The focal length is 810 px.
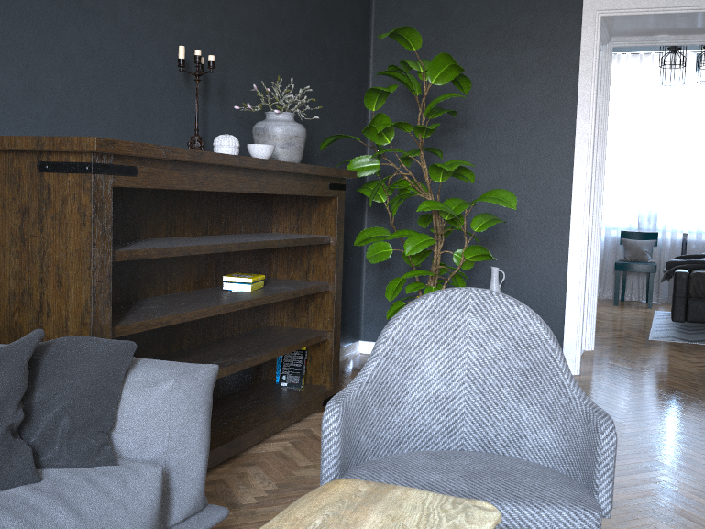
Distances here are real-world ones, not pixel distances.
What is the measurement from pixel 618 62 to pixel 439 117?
15.4 ft

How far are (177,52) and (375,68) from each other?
2200mm

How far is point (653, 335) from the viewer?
21.8ft

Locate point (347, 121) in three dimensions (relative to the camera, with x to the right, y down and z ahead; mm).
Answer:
(-27, -891, 5090)

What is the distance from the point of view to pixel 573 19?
16.0 ft

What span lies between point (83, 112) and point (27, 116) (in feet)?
0.86

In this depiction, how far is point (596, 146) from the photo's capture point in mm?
5667

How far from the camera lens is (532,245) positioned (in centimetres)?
504

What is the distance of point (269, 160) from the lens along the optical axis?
3.19 meters

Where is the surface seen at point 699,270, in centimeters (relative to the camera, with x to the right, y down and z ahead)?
(281, 5, 645)

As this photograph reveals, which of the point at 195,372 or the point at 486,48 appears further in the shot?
the point at 486,48

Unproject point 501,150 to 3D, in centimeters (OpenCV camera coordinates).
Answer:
(94, -71, 508)

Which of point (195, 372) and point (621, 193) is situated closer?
point (195, 372)

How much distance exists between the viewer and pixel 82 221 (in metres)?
2.34

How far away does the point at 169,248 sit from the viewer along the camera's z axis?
274cm

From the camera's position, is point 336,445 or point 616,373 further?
point 616,373

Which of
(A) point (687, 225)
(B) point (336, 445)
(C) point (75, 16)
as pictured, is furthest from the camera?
(A) point (687, 225)

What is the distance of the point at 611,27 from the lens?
533 centimetres

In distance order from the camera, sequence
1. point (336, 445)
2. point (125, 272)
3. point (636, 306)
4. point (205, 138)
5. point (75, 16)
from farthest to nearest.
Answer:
point (636, 306), point (205, 138), point (125, 272), point (75, 16), point (336, 445)

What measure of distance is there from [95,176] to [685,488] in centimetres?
233

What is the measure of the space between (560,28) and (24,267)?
362 centimetres

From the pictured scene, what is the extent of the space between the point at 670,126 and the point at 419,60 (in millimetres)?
5520

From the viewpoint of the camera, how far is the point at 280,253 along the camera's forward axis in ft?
13.6
